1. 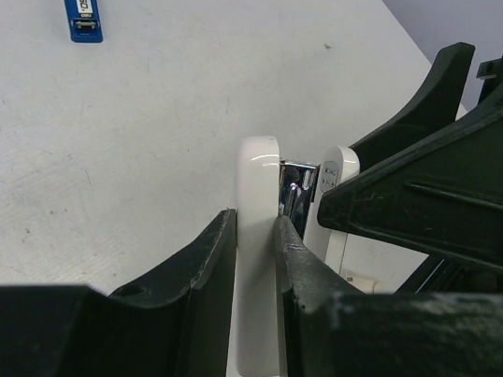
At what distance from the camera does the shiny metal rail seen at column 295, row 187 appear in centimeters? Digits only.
15.7

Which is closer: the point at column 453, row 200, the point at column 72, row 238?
point at column 453, row 200

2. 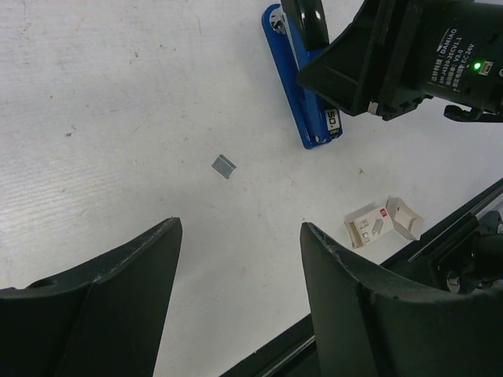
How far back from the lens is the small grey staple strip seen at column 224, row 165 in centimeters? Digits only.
27.3

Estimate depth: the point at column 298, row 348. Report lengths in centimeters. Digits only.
28.7

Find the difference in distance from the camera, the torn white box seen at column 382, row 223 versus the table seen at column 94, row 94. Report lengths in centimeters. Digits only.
10.7

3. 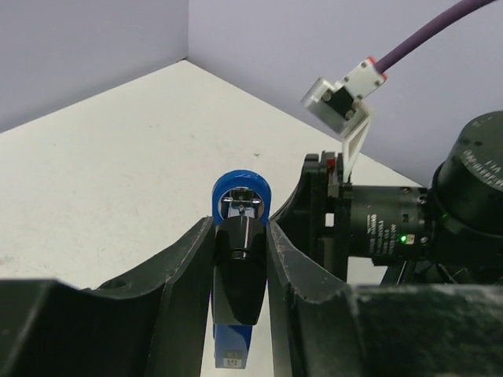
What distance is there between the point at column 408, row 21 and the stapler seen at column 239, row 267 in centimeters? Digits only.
61.3

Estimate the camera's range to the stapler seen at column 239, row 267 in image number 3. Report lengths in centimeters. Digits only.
13.5

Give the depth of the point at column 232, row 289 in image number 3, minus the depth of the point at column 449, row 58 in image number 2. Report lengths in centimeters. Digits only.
-4.0

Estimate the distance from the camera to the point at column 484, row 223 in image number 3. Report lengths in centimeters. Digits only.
17.6

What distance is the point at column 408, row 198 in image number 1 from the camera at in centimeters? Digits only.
13.9

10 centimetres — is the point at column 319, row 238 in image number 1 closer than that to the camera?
No.

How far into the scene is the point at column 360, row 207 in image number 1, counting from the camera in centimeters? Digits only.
14.0

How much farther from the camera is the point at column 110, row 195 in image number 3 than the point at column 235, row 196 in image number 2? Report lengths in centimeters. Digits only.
24.2

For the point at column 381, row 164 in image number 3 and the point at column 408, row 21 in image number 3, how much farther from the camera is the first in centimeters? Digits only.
13.6

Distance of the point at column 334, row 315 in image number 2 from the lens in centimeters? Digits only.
8.6

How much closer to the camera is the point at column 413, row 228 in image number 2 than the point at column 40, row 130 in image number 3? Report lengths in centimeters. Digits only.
21.8

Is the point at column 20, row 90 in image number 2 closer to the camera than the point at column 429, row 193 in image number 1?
No.

